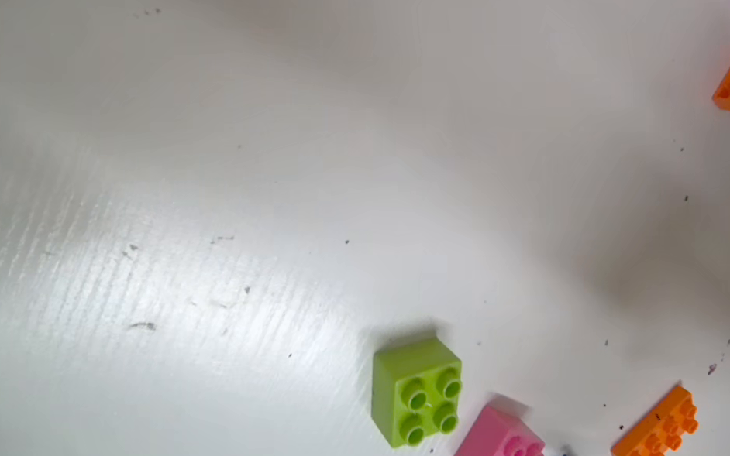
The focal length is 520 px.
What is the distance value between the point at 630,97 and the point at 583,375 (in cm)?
13.9

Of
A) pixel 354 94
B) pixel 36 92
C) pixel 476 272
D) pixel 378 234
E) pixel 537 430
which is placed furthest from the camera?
pixel 537 430

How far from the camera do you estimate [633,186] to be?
0.249 meters

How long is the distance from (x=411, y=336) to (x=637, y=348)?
0.162m

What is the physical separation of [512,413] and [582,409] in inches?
2.19

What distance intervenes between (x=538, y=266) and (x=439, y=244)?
60 millimetres

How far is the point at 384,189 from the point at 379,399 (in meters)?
0.082

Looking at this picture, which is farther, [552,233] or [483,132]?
[552,233]

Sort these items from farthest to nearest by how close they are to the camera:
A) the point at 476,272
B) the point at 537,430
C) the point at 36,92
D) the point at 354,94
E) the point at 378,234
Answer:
the point at 537,430
the point at 476,272
the point at 378,234
the point at 354,94
the point at 36,92

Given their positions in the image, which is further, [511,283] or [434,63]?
[511,283]

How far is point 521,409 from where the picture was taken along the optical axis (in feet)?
0.871

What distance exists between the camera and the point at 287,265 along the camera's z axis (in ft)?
0.590

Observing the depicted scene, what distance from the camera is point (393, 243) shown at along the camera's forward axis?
0.197 metres

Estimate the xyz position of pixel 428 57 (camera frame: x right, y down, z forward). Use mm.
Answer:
(22, -54, 180)

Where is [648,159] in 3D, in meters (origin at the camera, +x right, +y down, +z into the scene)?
(0.136, -0.030, 0.248)

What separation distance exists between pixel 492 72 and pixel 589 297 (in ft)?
0.425

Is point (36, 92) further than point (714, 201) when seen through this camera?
No

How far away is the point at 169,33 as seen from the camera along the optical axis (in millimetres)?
142

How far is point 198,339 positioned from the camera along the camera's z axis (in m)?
0.174

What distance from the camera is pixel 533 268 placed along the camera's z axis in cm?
23.6

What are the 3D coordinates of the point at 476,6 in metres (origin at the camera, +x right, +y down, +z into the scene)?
(0.039, -0.072, 0.182)

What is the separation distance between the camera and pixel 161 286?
0.533 ft

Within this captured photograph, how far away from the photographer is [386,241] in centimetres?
19.5
